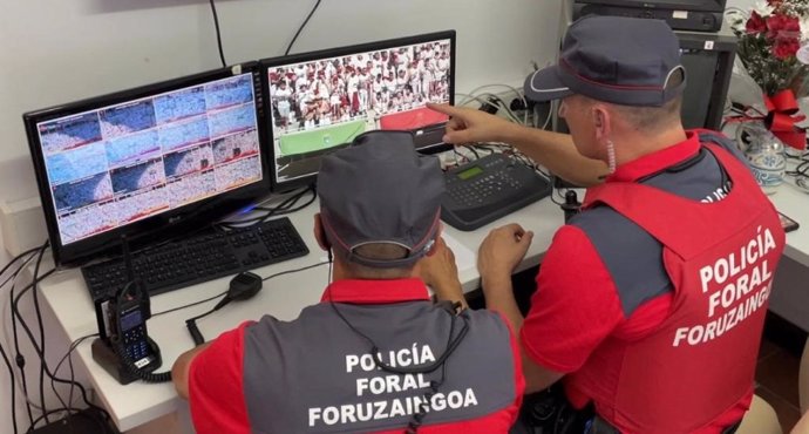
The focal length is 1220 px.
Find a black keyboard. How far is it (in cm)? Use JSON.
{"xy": [198, 259], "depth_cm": 242.6}
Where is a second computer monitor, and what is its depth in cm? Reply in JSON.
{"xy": [355, 99], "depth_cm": 263.8}
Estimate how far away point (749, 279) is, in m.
2.13
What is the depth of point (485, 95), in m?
3.10
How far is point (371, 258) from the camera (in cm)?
190.0
